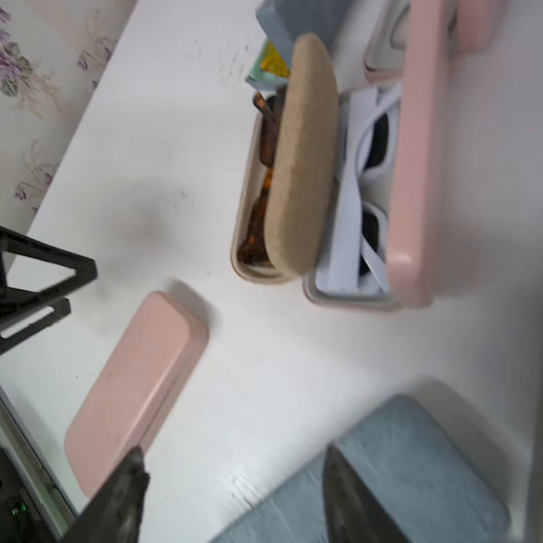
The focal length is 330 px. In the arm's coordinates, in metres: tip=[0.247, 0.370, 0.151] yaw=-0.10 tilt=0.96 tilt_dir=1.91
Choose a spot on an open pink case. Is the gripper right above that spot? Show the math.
Open pink case: pixel (415, 163)
Going straight down, the gripper lands at: (342, 439)
Offset right in the image ≈ 0.066 m
Offset up in the image ≈ 0.116 m
Image right, in the arm's axes = (cos(yaw), sin(yaw)) = (cos(-0.10), sin(-0.10)) = (0.995, -0.100)
Image up, in the arm's axes = (-sin(yaw), cos(yaw)) = (0.100, 0.995)
Move = offset right × image right + offset up × image up = 0.066 × (0.995, -0.100) + 0.116 × (0.100, 0.995) = (0.077, 0.109) m
Target = tip + move = (0.247, 0.370) + (0.077, 0.109) = (0.324, 0.479) m
Length of the move = √(0.077² + 0.109²) = 0.133 m
Lined up (within 0.02 m)? 0.133 ≥ 0.02, so no
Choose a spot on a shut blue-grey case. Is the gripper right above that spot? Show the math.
Shut blue-grey case: pixel (389, 484)
Going straight down, the gripper lands at: (342, 439)
Offset right in the image ≈ 0.028 m
Offset up in the image ≈ -0.017 m
Image right, in the arm's axes = (cos(yaw), sin(yaw)) = (cos(-0.10), sin(-0.10)) = (0.995, -0.100)
Image up, in the arm's axes = (-sin(yaw), cos(yaw)) = (0.100, 0.995)
Move = offset right × image right + offset up × image up = 0.028 × (0.995, -0.100) + (-0.017) × (0.100, 0.995) = (0.026, -0.020) m
Target = tip + move = (0.247, 0.370) + (0.026, -0.020) = (0.273, 0.350) m
Length of the move = √(0.026² + (-0.020)²) = 0.033 m
Lined up (within 0.02 m)? 0.033 ≥ 0.02, so no
